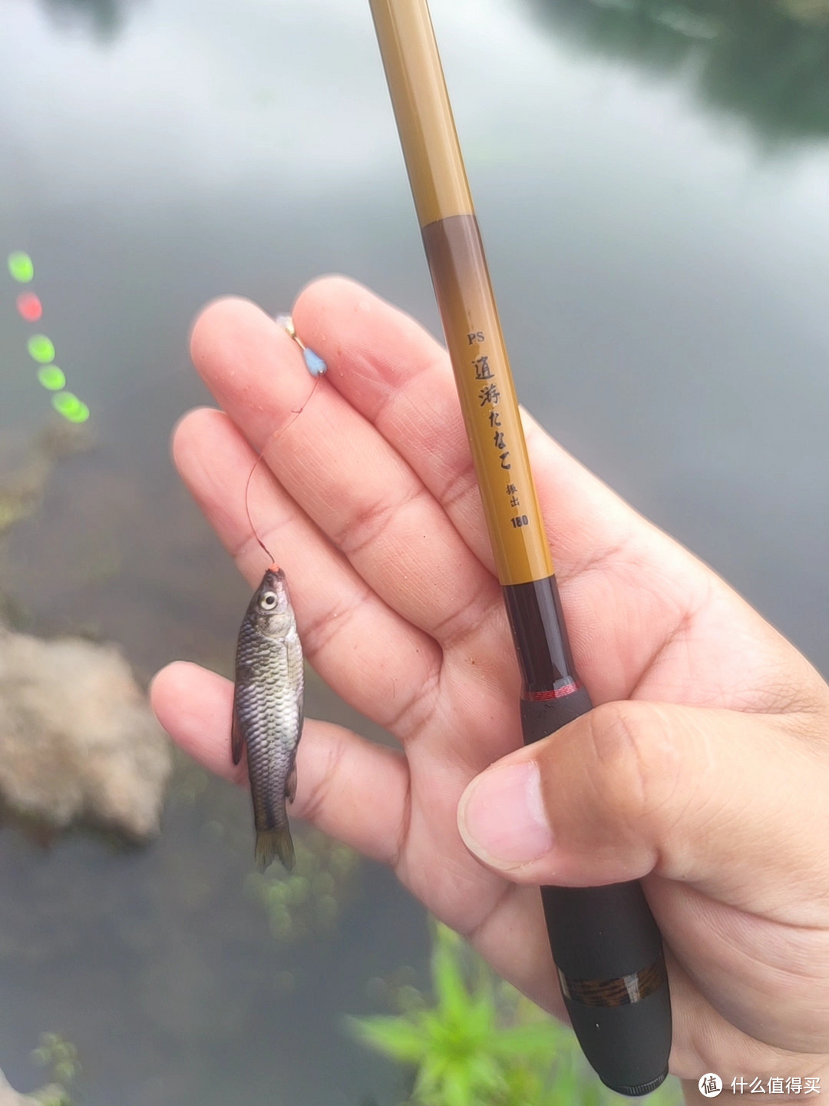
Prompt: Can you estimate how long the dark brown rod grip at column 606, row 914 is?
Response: 9.5 cm

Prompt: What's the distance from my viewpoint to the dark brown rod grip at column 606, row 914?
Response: 13.7 cm

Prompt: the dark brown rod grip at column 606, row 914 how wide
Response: 1.7 cm

